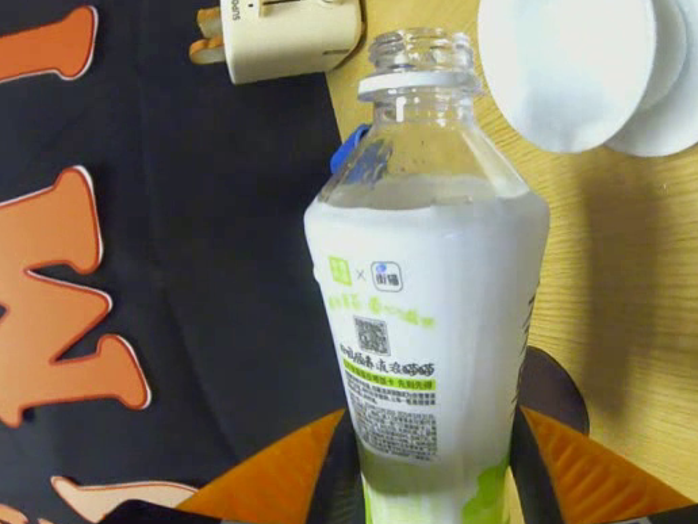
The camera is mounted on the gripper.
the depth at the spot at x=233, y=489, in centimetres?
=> 9.3 cm
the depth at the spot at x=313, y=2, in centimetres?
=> 36.2 cm
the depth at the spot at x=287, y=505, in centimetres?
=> 8.6 cm
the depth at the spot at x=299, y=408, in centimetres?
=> 59.5 cm
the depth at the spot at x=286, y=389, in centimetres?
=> 59.2 cm
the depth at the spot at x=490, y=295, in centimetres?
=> 8.4 cm
